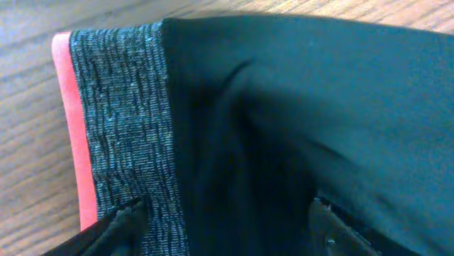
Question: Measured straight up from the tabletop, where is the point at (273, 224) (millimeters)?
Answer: 0 mm

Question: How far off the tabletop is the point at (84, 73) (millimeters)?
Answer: 16 mm

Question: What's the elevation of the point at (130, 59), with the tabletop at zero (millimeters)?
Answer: 16 mm

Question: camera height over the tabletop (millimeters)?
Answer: 107 mm

